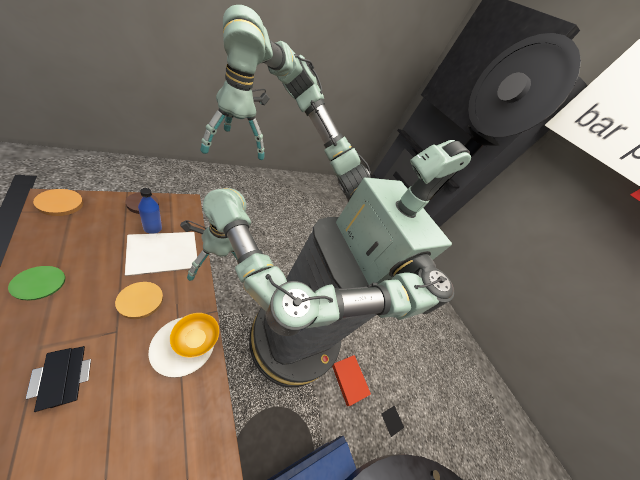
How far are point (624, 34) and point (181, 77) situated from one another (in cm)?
291.8

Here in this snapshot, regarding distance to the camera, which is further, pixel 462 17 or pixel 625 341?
pixel 462 17

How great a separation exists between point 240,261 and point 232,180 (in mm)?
2101

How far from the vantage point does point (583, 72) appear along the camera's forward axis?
156.0cm

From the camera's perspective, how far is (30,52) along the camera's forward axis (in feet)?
4.570

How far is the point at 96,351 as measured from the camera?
58.2 cm

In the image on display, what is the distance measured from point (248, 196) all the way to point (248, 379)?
1.580 meters

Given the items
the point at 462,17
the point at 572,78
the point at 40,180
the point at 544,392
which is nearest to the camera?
the point at 572,78

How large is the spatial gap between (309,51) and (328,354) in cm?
230.2

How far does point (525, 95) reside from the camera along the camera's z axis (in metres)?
1.337

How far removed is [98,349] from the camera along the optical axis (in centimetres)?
58.6

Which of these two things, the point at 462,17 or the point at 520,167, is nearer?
the point at 520,167

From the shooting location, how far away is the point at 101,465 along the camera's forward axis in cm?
47.9

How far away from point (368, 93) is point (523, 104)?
4.774 ft

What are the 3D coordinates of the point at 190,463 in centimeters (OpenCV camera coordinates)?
(-29.4, 50.8, 52.7)

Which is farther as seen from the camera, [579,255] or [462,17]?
[462,17]

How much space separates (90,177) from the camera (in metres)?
1.758

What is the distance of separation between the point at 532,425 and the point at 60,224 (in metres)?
3.218

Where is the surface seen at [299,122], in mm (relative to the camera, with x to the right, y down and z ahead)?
(-211, -1207, 2381)

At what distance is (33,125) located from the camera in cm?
165.7

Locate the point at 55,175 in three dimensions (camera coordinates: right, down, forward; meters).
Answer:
(-1.898, -0.463, 1.663)

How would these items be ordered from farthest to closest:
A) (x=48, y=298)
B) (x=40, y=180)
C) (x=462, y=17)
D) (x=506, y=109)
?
1. (x=462, y=17)
2. (x=40, y=180)
3. (x=506, y=109)
4. (x=48, y=298)

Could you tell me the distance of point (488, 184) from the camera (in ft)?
6.800
